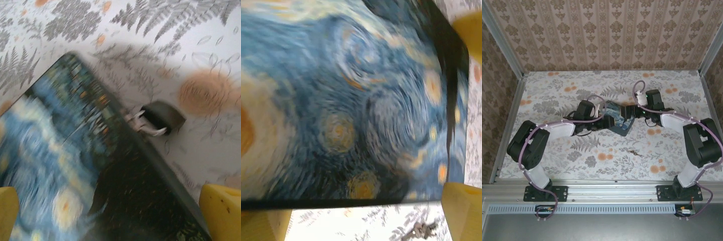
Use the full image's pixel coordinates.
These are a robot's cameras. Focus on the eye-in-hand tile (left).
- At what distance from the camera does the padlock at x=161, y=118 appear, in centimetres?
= 16.6
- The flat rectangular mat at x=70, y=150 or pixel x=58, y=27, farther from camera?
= pixel x=58, y=27
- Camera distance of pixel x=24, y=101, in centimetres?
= 16.8
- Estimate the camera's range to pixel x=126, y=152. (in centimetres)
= 11.3
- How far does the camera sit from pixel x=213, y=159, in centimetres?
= 16.0
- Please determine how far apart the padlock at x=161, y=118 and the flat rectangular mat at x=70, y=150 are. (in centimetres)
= 8.0
